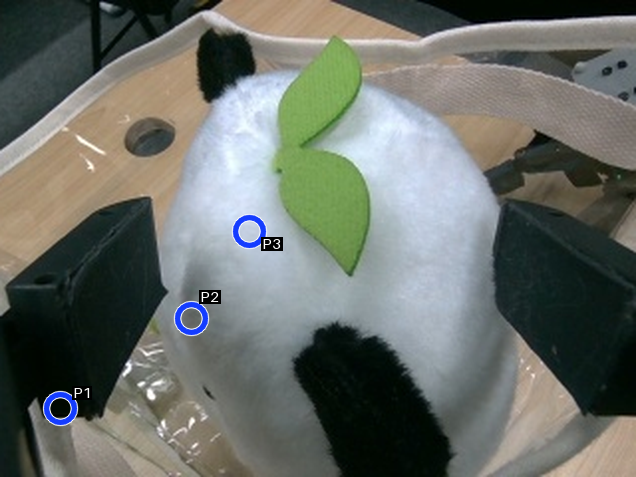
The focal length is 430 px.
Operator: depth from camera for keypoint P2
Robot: roughly 9.5 cm
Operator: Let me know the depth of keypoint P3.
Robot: roughly 9.3 cm
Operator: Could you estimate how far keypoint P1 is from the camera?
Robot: roughly 7.0 cm
